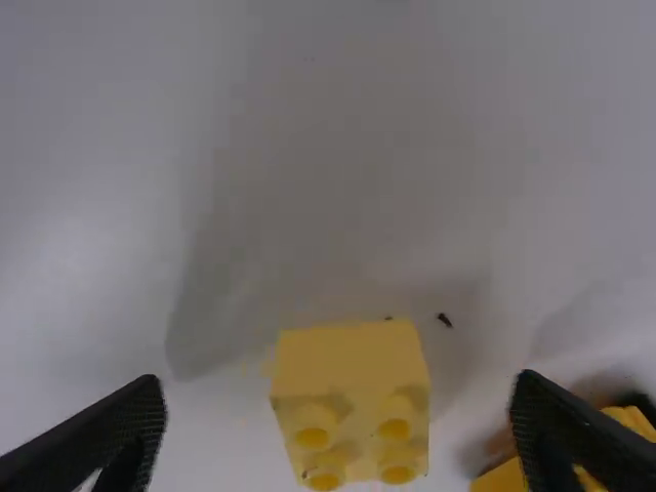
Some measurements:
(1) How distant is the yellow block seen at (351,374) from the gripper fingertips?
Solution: Estimated at 21 millimeters.
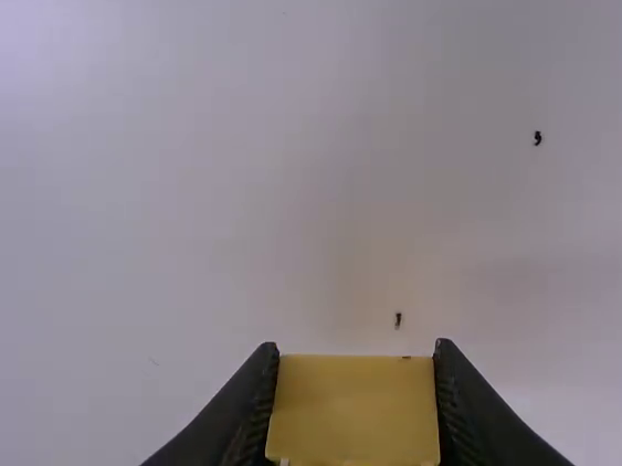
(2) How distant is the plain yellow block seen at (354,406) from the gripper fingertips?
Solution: Estimated at 15 millimeters.
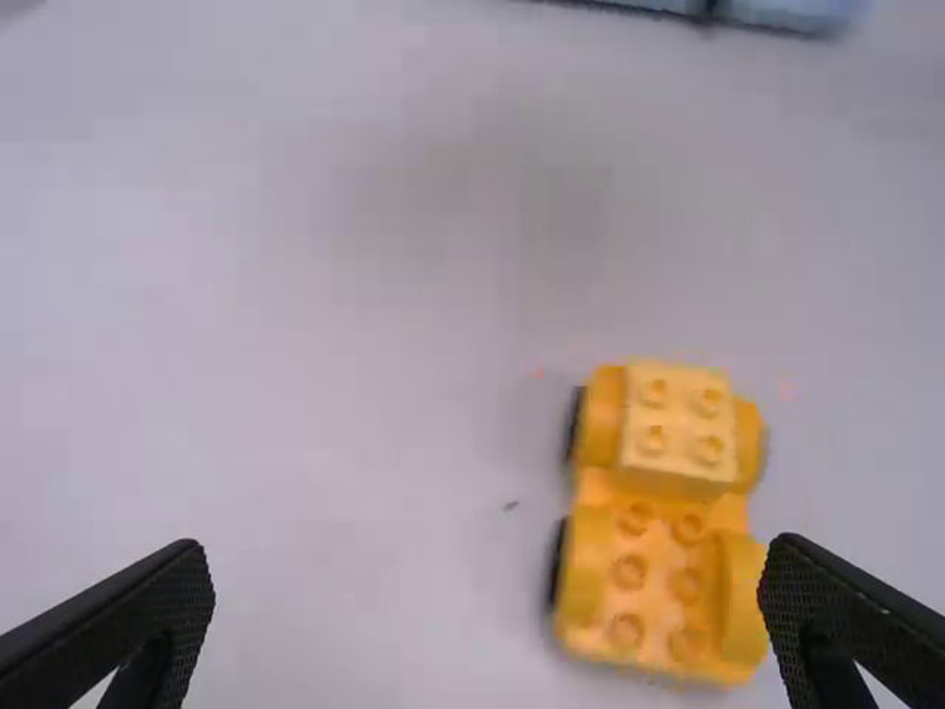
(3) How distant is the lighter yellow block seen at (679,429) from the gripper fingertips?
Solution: Estimated at 88 millimeters.
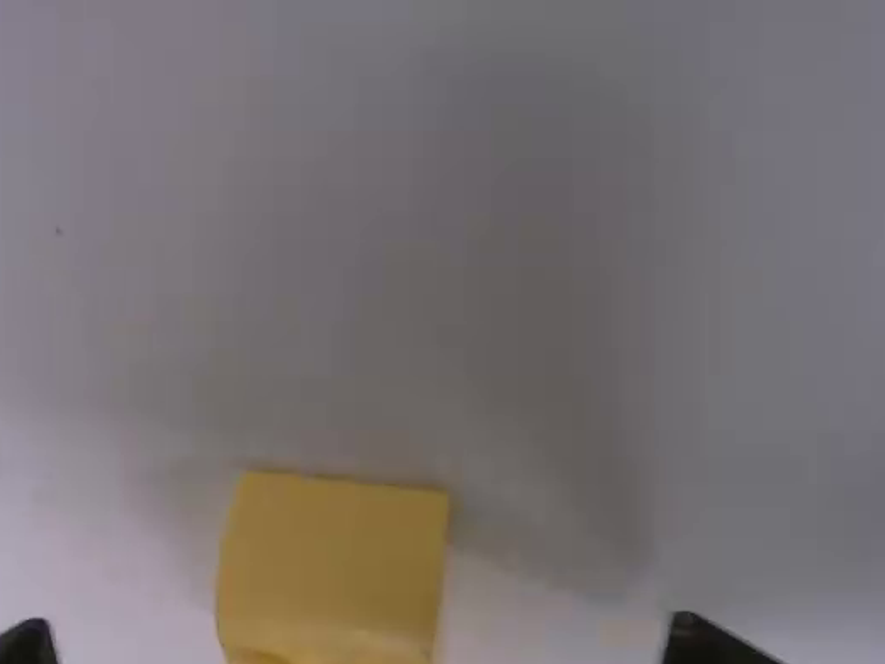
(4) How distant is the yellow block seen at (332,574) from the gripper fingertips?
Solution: Estimated at 14 millimeters.
